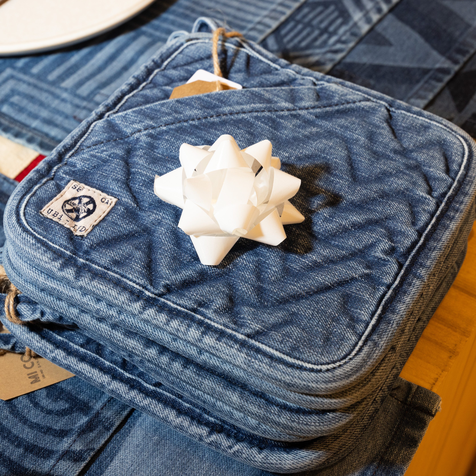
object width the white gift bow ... 72 millimeters.
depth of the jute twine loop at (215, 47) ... 410 millimeters.
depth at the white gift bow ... 304 millimeters.
